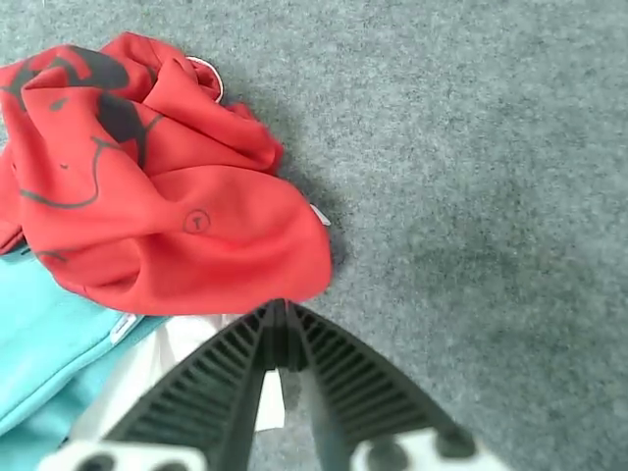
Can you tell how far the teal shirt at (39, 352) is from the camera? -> 192 millimeters
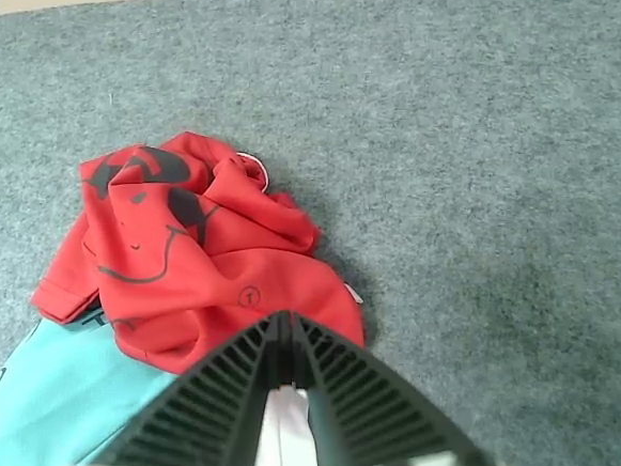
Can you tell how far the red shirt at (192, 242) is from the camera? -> 233 millimeters
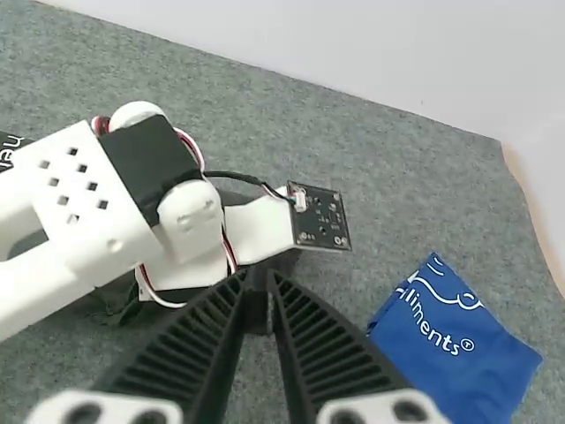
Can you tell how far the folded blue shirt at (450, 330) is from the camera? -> 400 millimeters
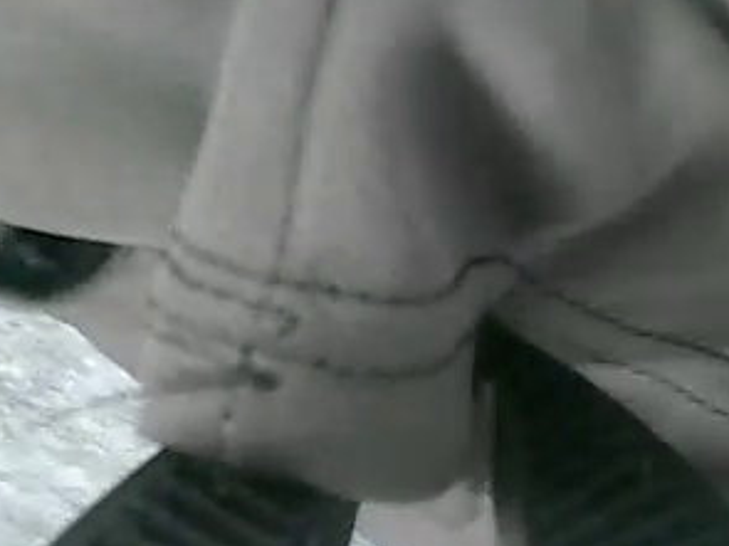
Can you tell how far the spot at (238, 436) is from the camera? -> 111 millimeters
